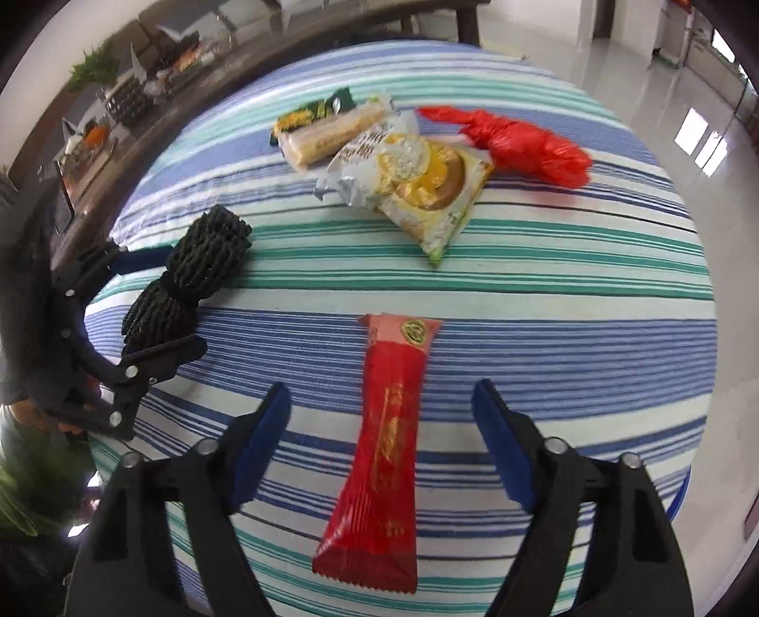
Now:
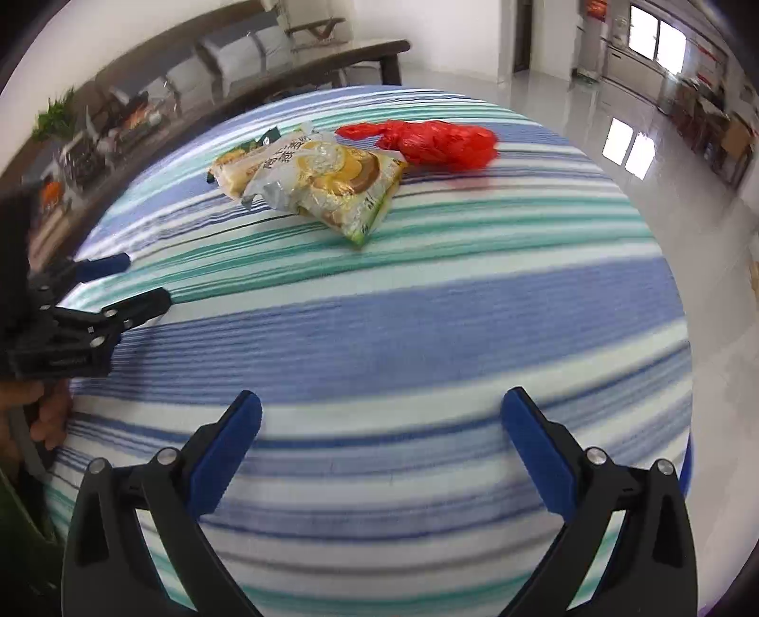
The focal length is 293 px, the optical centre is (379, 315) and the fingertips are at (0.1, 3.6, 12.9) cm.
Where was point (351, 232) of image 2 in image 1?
[430, 250]
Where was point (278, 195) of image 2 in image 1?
[354, 193]
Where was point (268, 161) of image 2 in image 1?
[344, 150]
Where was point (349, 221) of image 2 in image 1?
[430, 239]
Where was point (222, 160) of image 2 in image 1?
[287, 122]
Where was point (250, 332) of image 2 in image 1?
[318, 336]
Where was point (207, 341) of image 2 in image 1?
[271, 336]
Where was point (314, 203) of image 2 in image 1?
[395, 211]
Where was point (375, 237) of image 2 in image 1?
[453, 252]
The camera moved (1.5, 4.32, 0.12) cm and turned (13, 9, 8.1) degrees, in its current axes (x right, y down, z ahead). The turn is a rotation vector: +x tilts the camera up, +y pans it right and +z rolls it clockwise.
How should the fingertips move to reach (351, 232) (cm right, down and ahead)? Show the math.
Match in image 1: (430, 250)
Lens distortion: small
With the camera's turn undone = (430, 250) rotated by (-13, -9, -8.1) degrees = (378, 315)
Parallax in y = 315 - 232 = 83 px
Pixels from centre = 315 - 315 = 0 px
Depth = (focal length · move down - pixels from centre · move ahead) / parallax = (293 · 4.32 - 0 · 0.12) / 83 = (1265.76 - 0) / 83 = 1265.76 / 83 = 15.3 cm
Right of the camera ≈ -1.5 cm
Down from the camera ≈ -4.5 cm
Offset = (right, down, depth) - fingertips = (-1.5, -4.5, 15.3) - (0.1, 3.6, 12.9) = (-1.6, -8.1, 2.4) cm
Is that point where the fingertips would close? no
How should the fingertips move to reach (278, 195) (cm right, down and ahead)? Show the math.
Match in image 1: (354, 193)
Lens distortion: too large to triangulate
Estimated depth ≈ 15.3 cm
Right of the camera ≈ -5.9 cm
Down from the camera ≈ -6.9 cm
Offset = (right, down, depth) - fingertips = (-5.9, -6.9, 15.3) - (0.1, 3.6, 12.9) = (-6.0, -10.5, 2.4) cm
Is that point where the fingertips would close? no
